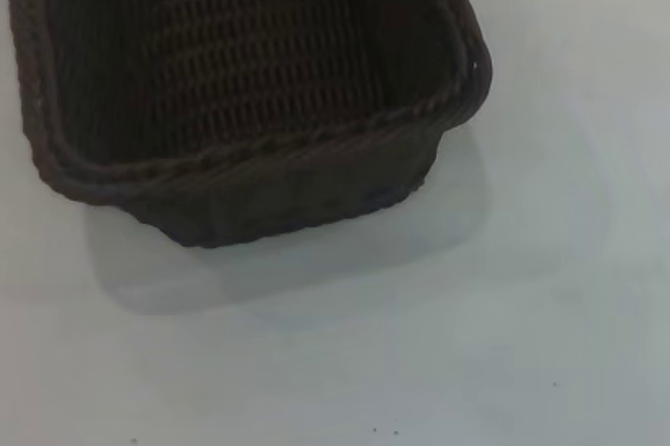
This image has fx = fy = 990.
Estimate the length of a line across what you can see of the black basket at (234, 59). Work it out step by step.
Physical size: about 19.8 cm
Edge pixels: (17, 72), (491, 72)
Size in the image = 491 - 17 = 474 px
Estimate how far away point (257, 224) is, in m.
0.481
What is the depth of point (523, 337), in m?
0.482
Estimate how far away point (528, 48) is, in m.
0.579
